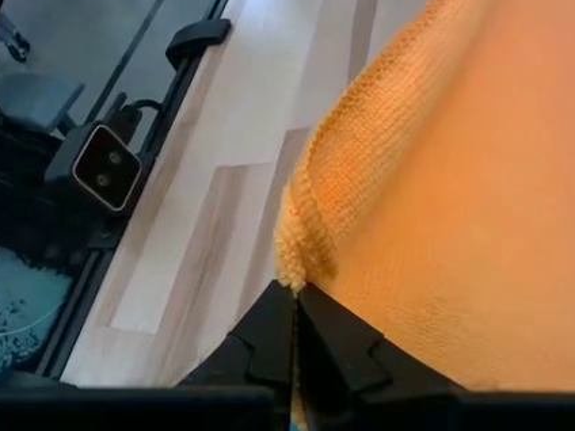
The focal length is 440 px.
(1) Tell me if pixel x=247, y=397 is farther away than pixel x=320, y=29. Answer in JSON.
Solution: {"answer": false}
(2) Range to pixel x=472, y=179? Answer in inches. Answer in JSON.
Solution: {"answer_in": 7.9}
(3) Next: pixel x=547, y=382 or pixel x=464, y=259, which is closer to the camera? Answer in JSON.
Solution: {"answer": "pixel x=547, y=382"}
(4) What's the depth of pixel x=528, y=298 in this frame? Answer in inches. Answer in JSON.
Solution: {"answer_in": 6.6}
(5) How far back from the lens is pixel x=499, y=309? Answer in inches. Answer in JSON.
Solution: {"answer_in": 6.6}
